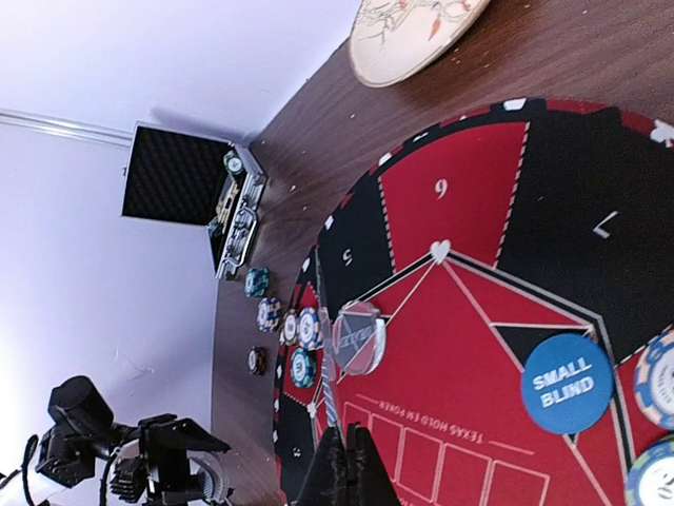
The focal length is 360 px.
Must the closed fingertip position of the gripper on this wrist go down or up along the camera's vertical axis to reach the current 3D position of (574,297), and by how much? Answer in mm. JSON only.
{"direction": "up", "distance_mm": 32}

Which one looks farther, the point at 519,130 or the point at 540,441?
the point at 519,130

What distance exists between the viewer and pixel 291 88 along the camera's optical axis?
1.779 feet

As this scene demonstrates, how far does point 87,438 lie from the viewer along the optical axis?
1.025ft

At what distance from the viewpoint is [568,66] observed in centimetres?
15.9

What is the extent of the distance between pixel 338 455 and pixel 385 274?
20.3 centimetres

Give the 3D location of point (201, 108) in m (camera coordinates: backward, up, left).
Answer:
(-0.593, 0.263, 0.261)

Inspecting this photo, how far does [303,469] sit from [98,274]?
23.70 inches

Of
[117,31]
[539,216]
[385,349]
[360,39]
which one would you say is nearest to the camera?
[539,216]

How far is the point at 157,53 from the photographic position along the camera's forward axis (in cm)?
43.9

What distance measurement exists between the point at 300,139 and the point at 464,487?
0.438m

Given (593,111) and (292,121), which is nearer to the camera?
(593,111)

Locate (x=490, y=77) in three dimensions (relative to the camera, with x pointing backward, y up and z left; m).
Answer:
(-0.211, 0.118, -0.101)

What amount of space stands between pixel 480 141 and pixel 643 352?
0.156 metres

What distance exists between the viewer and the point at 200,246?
2.527ft

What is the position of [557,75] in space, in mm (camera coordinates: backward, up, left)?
(-166, 102, -126)

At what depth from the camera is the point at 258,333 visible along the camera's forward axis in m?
0.488

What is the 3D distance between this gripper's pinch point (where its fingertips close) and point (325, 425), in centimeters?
23.8

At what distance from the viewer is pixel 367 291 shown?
0.287 meters

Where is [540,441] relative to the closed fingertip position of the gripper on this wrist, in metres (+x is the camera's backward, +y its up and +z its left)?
(-0.050, -0.041, -0.098)

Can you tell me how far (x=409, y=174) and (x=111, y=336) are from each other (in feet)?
2.324

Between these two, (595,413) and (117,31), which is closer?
(595,413)

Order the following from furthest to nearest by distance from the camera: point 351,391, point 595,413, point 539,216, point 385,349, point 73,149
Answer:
point 73,149, point 351,391, point 385,349, point 539,216, point 595,413

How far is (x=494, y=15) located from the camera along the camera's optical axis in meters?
0.210

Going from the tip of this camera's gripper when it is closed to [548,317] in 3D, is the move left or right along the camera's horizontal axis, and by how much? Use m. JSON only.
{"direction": "right", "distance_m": 0.101}

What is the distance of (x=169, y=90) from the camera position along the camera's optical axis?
532 mm

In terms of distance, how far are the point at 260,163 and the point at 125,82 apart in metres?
0.294
